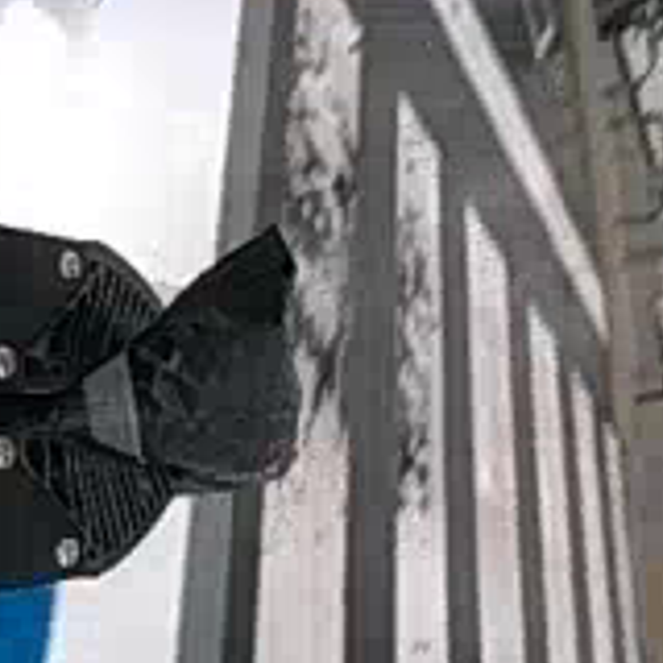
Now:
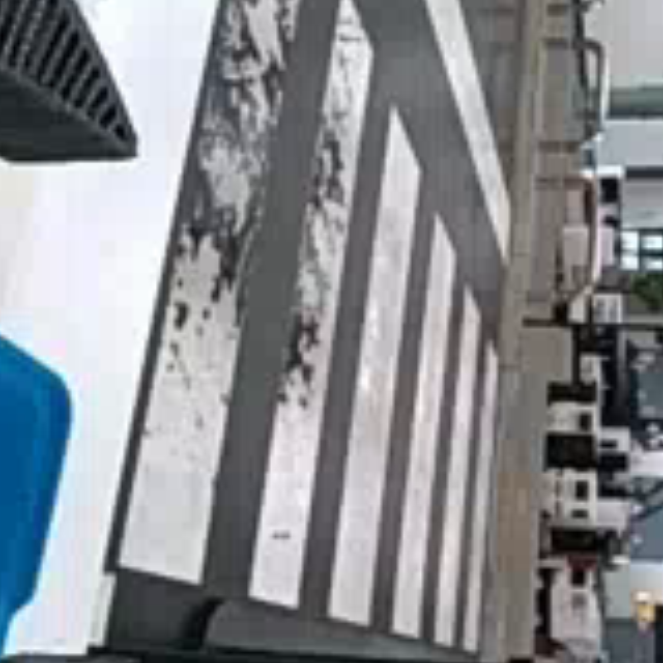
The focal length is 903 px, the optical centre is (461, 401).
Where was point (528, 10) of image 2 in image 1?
[583, 98]
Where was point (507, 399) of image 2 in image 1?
[634, 481]
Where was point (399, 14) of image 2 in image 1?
[460, 117]
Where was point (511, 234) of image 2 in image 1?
[607, 313]
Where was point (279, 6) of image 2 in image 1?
[338, 119]
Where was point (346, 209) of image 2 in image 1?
[436, 308]
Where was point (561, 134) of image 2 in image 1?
[638, 208]
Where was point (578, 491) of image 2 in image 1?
out of view
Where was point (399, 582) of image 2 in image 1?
out of view
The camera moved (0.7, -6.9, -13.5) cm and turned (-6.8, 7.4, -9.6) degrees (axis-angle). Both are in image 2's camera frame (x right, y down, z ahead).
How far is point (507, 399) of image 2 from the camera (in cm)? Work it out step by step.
Same point in image 1: (634, 481)
Lens distortion: small
Without the rotation = (634, 481) rotated by (6.8, -7.4, 9.6) degrees = (509, 391)
Shift in y = 391 - 399 = -8 px, too small to triangulate
Depth ~ 743.3 cm
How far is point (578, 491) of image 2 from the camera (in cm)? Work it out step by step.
Same point in image 1: out of view, so can't triangulate
Depth ~ 976.3 cm
